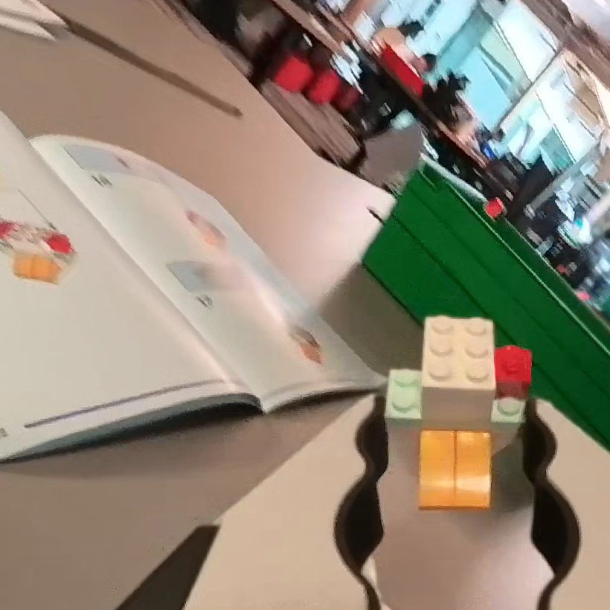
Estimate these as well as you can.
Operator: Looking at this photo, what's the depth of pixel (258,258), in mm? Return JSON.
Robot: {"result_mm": 414}
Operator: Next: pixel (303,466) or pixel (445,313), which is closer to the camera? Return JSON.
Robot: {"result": "pixel (303,466)"}
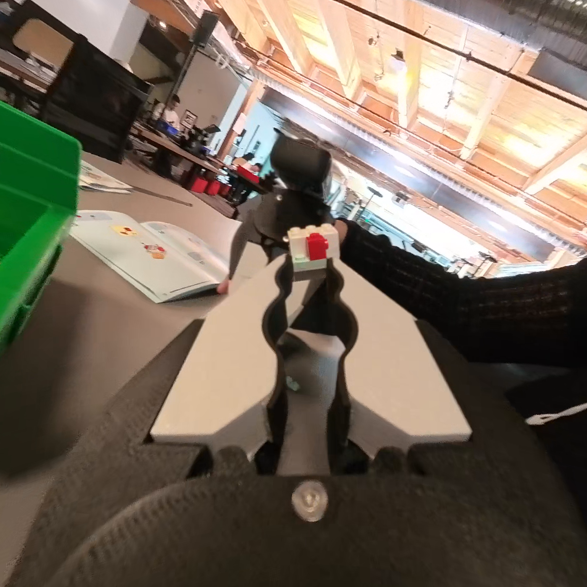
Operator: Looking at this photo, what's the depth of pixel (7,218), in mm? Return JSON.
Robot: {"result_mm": 237}
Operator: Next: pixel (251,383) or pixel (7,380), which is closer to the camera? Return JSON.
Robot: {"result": "pixel (251,383)"}
